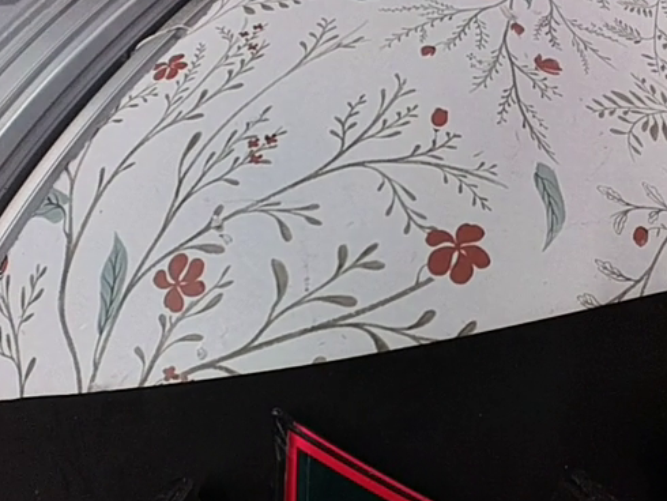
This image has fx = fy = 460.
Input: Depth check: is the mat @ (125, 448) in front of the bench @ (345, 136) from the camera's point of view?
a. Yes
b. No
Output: a
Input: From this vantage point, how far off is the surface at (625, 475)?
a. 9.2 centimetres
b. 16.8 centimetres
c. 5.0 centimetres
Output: a
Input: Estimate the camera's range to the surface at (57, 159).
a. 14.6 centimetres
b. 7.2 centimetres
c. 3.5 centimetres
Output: a
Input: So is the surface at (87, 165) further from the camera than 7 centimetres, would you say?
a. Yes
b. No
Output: a
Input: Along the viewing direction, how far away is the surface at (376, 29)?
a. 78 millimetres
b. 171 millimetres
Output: b
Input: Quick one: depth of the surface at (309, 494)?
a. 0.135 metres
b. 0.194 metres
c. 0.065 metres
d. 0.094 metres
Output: d
